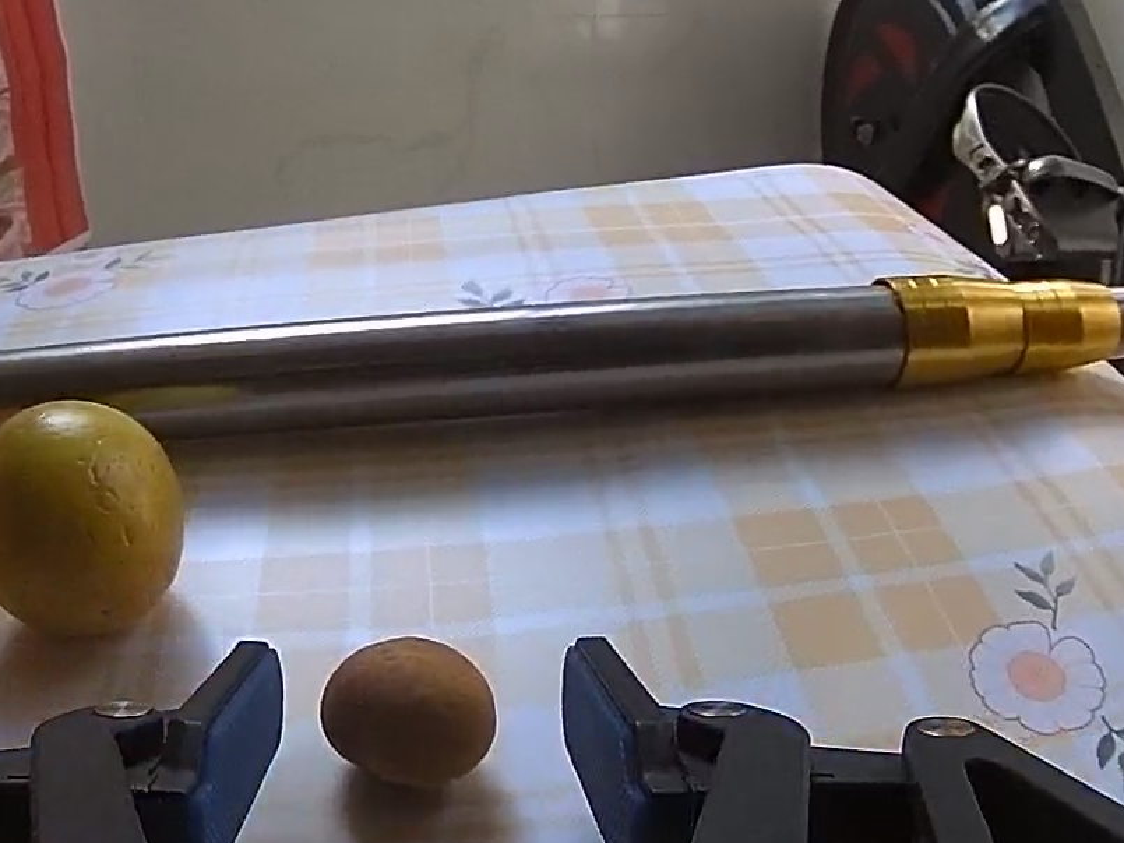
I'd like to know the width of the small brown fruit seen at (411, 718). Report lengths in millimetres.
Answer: 28 mm
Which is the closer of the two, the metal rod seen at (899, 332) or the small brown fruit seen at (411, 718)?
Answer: The small brown fruit
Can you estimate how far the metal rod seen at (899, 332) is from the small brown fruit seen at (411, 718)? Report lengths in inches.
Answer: 6.7 in
